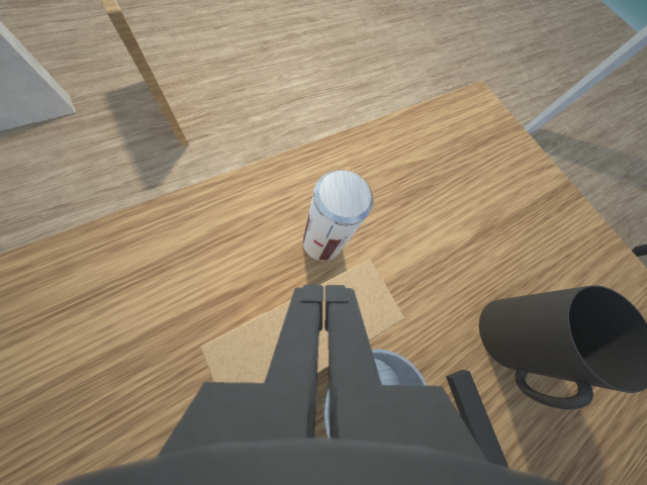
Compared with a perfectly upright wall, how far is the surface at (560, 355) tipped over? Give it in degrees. 1
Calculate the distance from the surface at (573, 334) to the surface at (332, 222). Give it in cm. 33.5
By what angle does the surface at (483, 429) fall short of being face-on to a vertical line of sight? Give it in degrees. 0
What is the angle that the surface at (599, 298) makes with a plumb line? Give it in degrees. 1
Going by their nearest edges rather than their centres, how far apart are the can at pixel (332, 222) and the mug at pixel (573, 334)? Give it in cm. 20.8
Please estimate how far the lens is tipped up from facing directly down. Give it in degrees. 21
